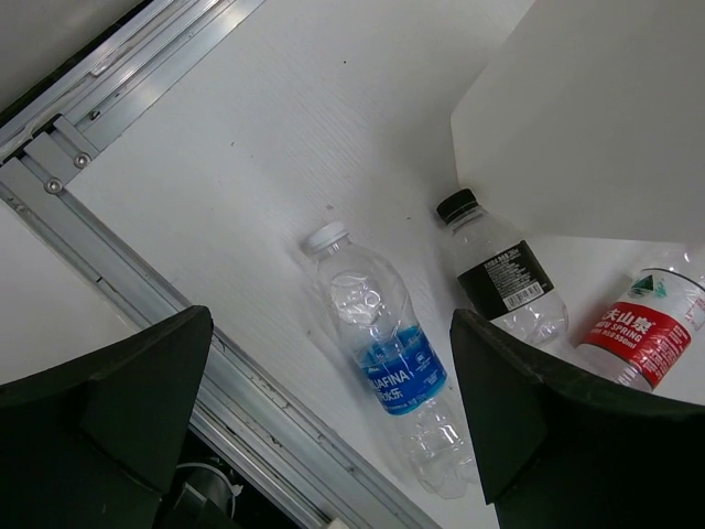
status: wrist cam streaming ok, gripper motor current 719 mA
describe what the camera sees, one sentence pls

Three clear plastic bottles with blue, black and red labels lie on a white surface beside a metal rail, with two dark gripper fingers in the foreground.

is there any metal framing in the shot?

Yes, on the left side.

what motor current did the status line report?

The reported gripper motor current is 719 mA.

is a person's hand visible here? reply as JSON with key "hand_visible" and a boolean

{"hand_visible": false}

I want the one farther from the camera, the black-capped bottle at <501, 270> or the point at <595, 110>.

The black-capped bottle.

